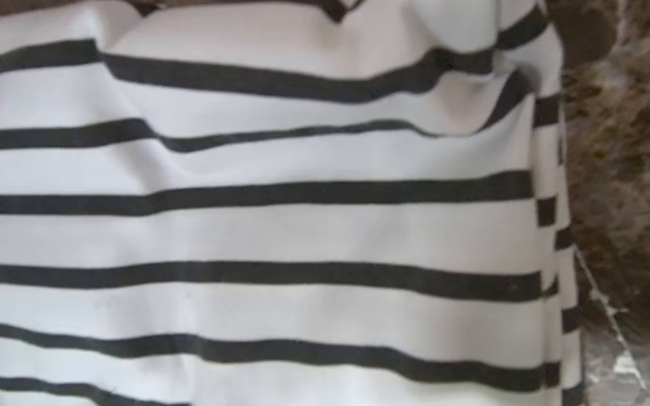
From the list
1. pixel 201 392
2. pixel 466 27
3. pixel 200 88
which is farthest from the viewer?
pixel 201 392

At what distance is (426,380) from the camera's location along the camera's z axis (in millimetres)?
114

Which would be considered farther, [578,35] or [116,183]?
[116,183]

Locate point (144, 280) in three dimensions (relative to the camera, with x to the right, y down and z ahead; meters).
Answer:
(-0.045, 0.019, 0.148)

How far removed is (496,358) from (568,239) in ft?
0.094

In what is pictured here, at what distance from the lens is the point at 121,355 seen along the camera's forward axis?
0.516 feet

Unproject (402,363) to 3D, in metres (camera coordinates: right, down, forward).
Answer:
(0.018, 0.033, 0.116)

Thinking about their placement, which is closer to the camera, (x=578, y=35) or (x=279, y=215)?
(x=578, y=35)

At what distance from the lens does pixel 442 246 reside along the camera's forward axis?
0.352 feet

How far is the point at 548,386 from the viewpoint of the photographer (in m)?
0.105

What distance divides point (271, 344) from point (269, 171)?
39 mm

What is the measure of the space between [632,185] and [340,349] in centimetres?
7.3

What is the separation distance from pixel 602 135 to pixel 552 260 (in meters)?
0.028

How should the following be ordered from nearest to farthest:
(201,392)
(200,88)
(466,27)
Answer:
(466,27), (200,88), (201,392)

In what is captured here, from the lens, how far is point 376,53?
0.313ft

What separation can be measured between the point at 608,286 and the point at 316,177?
69 mm

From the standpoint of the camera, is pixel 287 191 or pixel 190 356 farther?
pixel 190 356

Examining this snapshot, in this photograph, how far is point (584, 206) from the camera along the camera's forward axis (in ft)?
0.363

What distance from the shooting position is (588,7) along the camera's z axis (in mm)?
104

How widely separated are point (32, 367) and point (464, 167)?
144 millimetres

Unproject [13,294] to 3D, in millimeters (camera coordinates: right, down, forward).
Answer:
(-87, 25, 170)

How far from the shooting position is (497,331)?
0.104 metres

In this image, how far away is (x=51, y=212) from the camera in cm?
15.7
